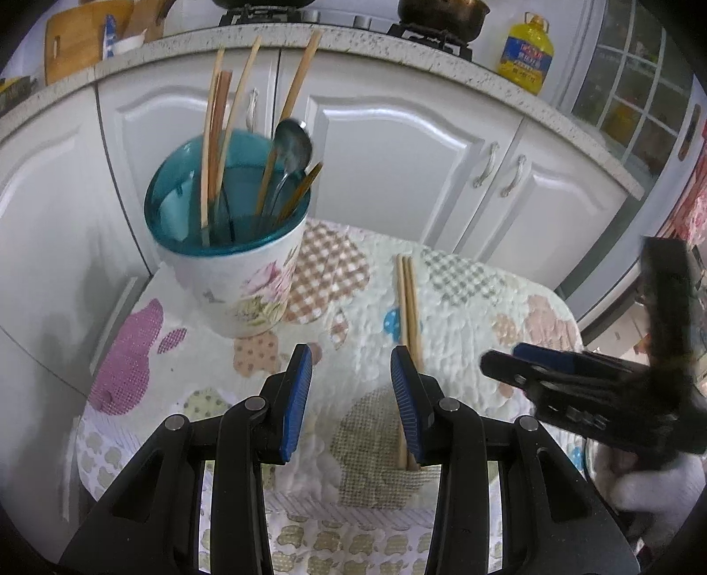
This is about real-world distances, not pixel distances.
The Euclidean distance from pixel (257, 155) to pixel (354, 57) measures 0.29 metres.
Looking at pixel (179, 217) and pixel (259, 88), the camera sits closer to pixel (179, 217).
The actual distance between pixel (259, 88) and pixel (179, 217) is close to 0.33 metres.
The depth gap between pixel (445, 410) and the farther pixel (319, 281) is 0.21 metres.
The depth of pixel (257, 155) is 0.20 metres.
